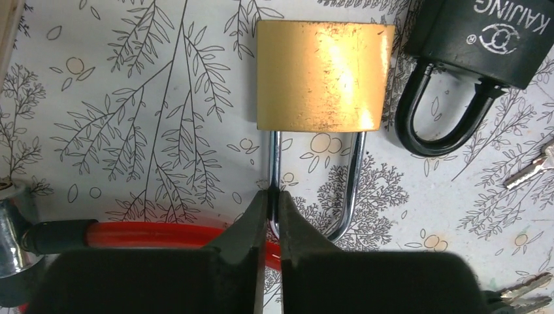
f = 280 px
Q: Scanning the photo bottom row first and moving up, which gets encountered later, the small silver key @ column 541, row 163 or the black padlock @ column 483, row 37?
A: The black padlock
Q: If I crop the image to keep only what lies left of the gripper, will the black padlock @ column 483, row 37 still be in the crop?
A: No
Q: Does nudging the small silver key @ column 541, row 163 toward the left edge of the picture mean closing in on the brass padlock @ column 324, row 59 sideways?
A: Yes
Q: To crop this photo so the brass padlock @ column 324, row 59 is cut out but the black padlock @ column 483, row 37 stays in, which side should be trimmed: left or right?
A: Left
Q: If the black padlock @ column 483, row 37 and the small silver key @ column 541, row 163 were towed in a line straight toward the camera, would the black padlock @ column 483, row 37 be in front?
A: Yes
